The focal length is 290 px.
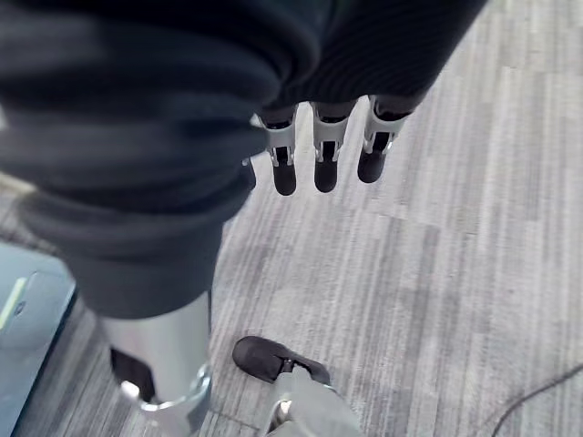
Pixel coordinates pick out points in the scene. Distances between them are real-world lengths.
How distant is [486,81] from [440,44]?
2.623ft

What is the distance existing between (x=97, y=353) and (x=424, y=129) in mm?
828

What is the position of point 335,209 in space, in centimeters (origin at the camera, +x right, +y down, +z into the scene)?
(12.3, -4.8, 60.8)

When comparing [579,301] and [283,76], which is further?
[579,301]

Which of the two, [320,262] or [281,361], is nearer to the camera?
[281,361]

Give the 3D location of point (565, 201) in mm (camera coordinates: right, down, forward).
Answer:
(572, -61, 568)

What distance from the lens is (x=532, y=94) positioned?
641 millimetres

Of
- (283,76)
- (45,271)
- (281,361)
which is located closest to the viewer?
(283,76)

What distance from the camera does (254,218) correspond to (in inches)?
24.36

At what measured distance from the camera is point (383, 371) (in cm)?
51.3

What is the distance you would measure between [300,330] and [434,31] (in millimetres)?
525

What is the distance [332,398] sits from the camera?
37.1 cm

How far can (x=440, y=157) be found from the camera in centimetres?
62.3

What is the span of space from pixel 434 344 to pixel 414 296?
88 millimetres

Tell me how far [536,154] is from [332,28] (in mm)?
764

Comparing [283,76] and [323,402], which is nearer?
[283,76]

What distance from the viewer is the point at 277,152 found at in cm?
16.8

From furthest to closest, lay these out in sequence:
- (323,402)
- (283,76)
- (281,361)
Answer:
(281,361), (323,402), (283,76)

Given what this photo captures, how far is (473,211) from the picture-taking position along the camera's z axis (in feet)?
1.908

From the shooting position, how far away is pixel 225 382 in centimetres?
52.2

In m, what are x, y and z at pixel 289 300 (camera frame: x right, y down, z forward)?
(0.022, 0.133, 0.557)

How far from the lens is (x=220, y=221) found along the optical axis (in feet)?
0.198

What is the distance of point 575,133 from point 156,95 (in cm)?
87.8
